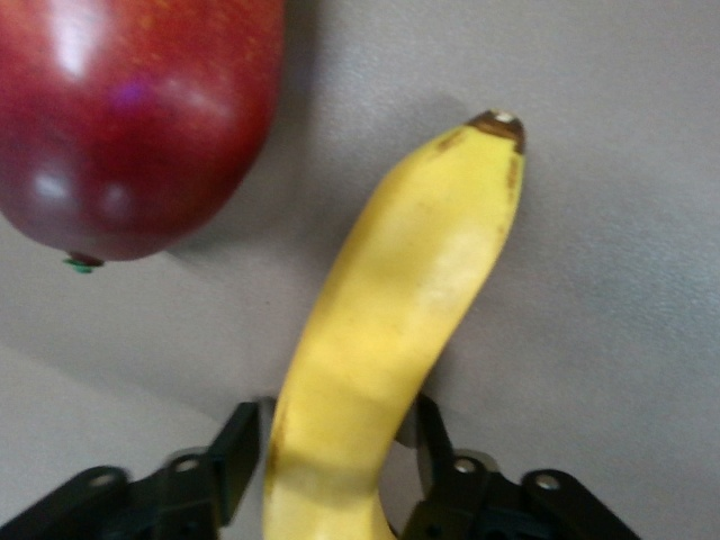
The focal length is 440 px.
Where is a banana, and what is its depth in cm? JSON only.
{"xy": [416, 259], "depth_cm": 10.3}
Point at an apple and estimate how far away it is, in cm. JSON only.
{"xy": [138, 101], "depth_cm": 8.2}
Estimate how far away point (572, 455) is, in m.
0.15
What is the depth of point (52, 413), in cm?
17.0
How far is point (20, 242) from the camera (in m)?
0.15
